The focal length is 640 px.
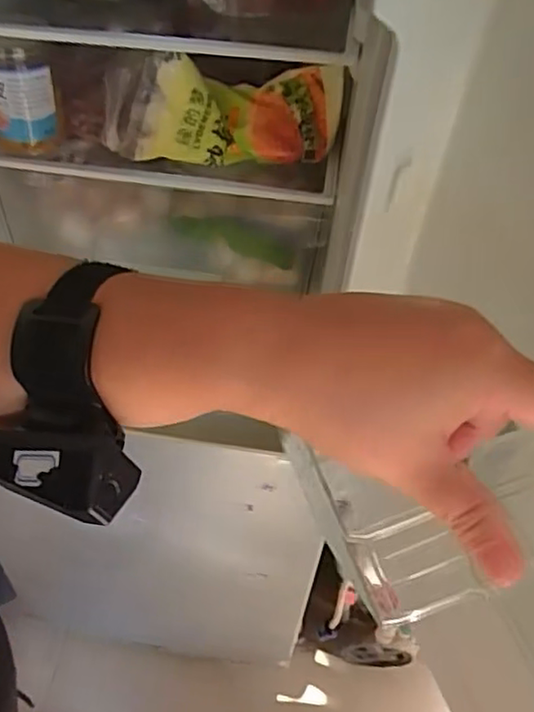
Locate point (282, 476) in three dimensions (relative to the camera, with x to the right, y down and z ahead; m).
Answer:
(0.015, 0.136, 0.729)

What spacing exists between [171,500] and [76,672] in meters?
0.62

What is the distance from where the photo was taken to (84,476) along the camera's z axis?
24.5 centimetres

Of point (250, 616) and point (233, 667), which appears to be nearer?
point (250, 616)

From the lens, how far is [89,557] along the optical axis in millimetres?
971

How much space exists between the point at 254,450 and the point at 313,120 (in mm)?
365

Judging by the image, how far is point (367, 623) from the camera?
1.33 metres

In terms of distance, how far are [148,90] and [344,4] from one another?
22.0 cm

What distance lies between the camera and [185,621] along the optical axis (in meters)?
1.09

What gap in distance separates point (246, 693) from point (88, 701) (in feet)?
0.99

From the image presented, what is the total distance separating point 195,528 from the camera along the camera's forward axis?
2.829 ft

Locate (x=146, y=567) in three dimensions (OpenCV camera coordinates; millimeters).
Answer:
(-187, 324, 973)

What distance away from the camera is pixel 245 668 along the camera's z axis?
1.27 metres

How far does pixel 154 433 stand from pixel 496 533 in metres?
0.53

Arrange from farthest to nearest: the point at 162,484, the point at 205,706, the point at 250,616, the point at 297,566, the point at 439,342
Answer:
the point at 205,706
the point at 250,616
the point at 297,566
the point at 162,484
the point at 439,342

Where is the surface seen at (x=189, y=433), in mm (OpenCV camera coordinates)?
(-86, 85, 699)

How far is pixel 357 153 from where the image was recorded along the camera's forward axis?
26.16 inches

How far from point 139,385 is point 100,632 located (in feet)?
3.67

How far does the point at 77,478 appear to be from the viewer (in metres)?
0.24

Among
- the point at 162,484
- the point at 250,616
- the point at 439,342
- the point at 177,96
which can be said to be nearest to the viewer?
the point at 439,342

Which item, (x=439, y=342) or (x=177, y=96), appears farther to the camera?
(x=177, y=96)

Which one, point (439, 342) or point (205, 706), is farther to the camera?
point (205, 706)

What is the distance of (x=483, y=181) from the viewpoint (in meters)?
0.58
